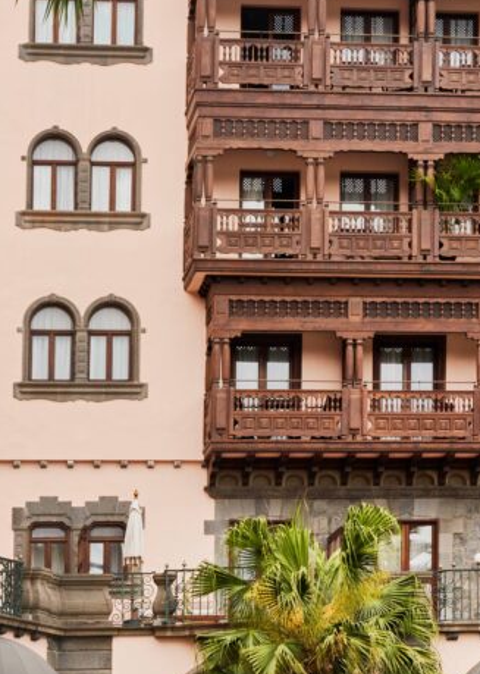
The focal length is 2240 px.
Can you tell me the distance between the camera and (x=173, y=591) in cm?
3895

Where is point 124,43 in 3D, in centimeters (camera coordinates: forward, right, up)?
(4292, -220, 555)

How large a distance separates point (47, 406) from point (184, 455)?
268 cm

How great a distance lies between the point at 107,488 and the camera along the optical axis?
4099cm

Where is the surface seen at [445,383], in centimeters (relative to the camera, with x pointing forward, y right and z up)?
(4159, 380, -87)

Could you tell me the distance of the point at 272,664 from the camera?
3083 cm

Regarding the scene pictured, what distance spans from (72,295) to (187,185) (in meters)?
3.00

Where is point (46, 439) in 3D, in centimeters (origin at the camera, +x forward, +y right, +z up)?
(4093, -355, -188)

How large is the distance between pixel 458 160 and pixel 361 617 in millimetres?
12362

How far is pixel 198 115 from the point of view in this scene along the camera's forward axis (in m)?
41.1

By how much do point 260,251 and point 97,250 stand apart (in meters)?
3.18

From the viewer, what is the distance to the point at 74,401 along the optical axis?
41.2 m

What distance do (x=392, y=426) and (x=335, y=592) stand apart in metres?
8.92

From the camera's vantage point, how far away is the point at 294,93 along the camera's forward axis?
136 ft

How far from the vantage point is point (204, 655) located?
32495 mm

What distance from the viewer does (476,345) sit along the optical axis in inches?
1637

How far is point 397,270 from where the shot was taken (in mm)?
40868

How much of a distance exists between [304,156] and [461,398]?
527cm
